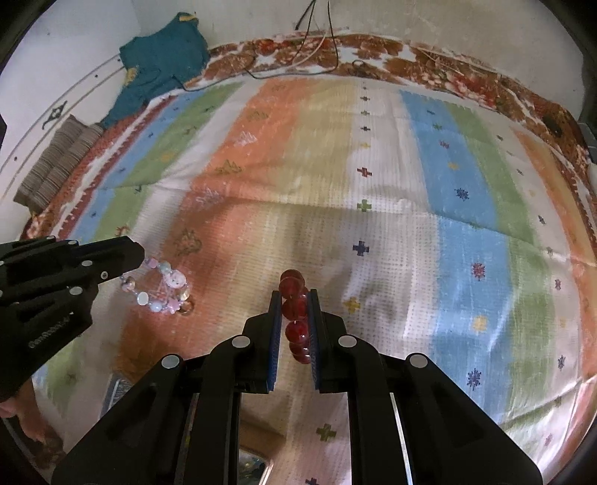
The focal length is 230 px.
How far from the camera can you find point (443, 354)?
0.160 m

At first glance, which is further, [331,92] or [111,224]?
[331,92]

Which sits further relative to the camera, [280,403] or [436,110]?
[436,110]

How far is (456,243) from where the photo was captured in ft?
0.685

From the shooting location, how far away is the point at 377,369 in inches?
2.50

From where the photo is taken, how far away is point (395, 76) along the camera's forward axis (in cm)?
45.0

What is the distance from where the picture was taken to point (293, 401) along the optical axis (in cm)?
15.7

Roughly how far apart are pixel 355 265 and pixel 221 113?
1.308 feet

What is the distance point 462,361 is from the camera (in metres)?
0.153

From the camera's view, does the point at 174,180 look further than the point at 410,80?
No

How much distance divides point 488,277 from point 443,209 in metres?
0.098

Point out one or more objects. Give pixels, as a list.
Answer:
- folded striped cloth (52, 168)
- red bead bracelet (295, 313)

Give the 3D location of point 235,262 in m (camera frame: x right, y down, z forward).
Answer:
(-0.064, 0.019, 0.229)

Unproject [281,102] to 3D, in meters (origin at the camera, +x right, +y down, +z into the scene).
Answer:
(-0.031, -0.274, 0.386)

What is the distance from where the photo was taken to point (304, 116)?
1.159ft

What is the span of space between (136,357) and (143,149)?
412 mm

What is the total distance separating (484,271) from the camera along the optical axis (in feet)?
0.625

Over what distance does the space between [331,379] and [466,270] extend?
0.210 meters
